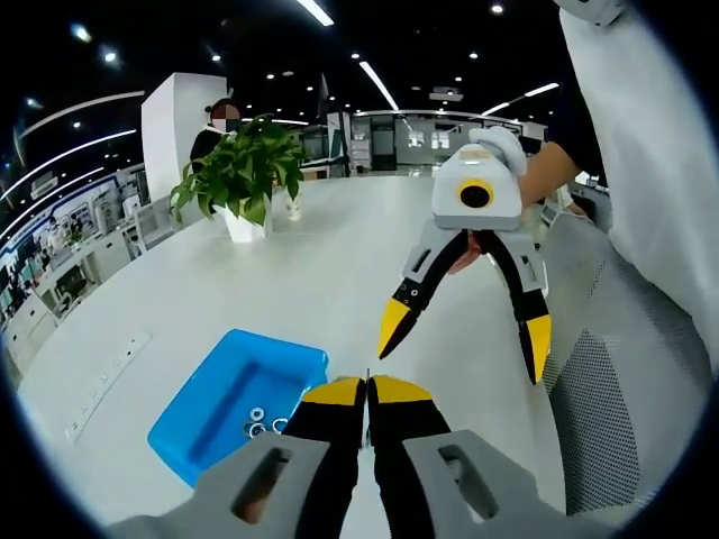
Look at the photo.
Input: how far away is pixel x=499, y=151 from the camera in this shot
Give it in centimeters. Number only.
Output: 14.9
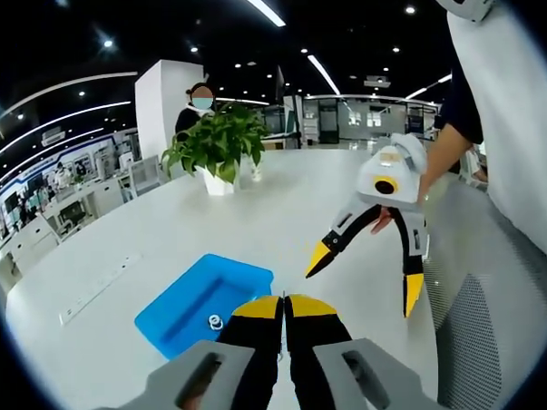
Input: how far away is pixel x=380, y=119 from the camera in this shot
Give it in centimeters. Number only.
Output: 468.3
